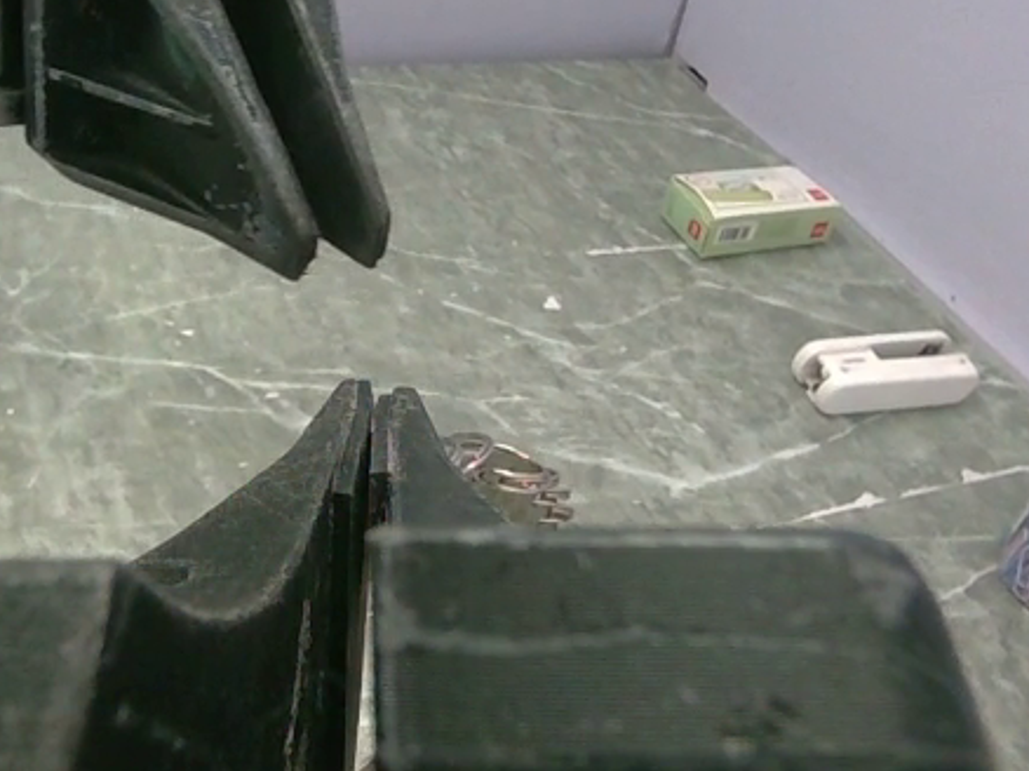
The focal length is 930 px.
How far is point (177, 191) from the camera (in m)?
0.216
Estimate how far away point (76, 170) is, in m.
0.219
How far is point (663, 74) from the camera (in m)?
0.864
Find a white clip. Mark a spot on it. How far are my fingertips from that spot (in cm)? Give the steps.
Where the fingertips would meet: at (395, 394), depth ≈ 14.9 cm
White clip: at (905, 367), depth ≈ 52.8 cm
Forward = object depth − fingertip depth = 52.8 − 14.9 = 37.9 cm
Right of the fingertips ≈ 28.5 cm
Down from the fingertips ≈ 2.8 cm
Distance = √(forward² + right² + down²) = √(37.9² + 28.5² + 2.8²) = 47.5 cm
